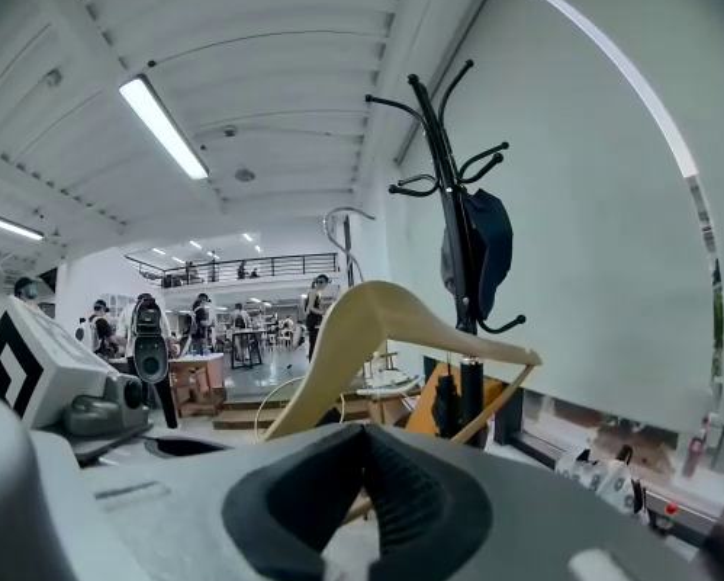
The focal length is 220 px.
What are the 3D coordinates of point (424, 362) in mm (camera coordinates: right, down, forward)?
(547, 621, 1803)

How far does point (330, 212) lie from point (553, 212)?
9.248 feet

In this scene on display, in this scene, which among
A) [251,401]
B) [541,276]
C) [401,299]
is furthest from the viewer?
[251,401]

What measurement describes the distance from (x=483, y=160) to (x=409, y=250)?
1080 millimetres

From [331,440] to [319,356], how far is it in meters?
0.055

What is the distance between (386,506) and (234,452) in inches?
2.73

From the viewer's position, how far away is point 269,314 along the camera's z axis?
4.291 m

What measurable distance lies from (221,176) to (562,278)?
3258mm

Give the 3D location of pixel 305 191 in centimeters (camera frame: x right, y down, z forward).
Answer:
(-80.4, -143.3, 300.1)

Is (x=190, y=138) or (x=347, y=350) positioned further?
(x=190, y=138)

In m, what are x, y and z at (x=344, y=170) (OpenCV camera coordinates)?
(-0.221, -1.532, 2.656)

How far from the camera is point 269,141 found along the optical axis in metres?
1.978

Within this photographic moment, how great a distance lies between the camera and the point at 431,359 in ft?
5.683

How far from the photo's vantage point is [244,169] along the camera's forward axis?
6.171 ft

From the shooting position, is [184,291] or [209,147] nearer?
[209,147]

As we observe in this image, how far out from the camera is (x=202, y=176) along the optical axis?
5.825ft

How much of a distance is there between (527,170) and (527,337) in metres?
0.636

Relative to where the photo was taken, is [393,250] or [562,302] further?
[393,250]

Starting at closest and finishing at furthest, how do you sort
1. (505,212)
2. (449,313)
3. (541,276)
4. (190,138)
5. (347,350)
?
(347,350) < (505,212) < (541,276) < (449,313) < (190,138)

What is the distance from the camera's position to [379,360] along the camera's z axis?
1.270 meters

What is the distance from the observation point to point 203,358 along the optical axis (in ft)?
7.654

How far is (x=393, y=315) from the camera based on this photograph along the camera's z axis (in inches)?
6.42

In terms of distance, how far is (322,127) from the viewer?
191.6 cm
